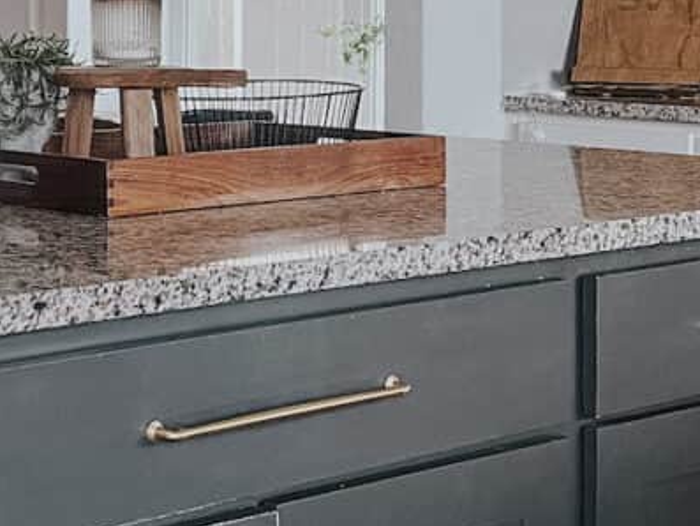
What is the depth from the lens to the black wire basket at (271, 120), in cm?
232.0
